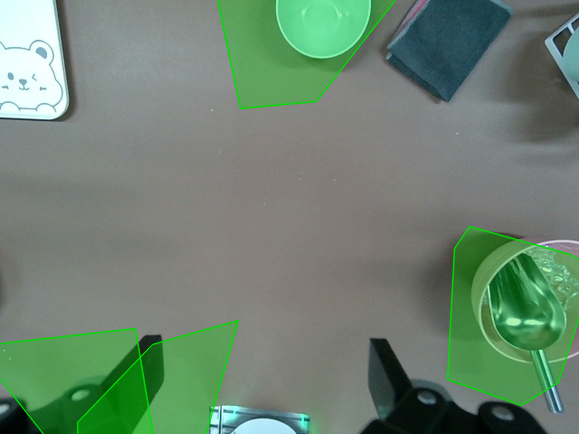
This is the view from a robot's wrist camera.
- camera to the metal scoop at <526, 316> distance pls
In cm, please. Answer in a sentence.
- From the lens, the metal scoop at <526, 316> is about 52.1 cm away.
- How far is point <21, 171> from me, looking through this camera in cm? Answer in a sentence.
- The scene depth at point <21, 171> is 56.4 cm.
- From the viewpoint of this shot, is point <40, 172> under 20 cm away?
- No
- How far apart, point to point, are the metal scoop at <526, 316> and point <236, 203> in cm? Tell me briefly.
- Straight-line distance, the metal scoop at <526, 316> to point <236, 203>: 47.6 cm.
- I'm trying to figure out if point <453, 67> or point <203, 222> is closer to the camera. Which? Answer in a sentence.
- Of point <453, 67> and point <203, 222>, nearest the camera position is point <453, 67>.
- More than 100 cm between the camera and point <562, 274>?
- No
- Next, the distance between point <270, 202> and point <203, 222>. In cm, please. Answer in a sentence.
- As the crow flies, point <270, 202> to point <203, 222> is 11.7 cm.
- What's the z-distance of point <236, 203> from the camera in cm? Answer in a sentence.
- Along the camera's viewing axis, point <236, 203> is 56.5 cm out.
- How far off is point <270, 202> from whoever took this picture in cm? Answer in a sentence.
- Point <270, 202> is at a depth of 56.2 cm.
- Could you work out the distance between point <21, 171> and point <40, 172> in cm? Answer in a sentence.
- Point <40, 172> lies at a distance from point <21, 171> of about 3.2 cm.
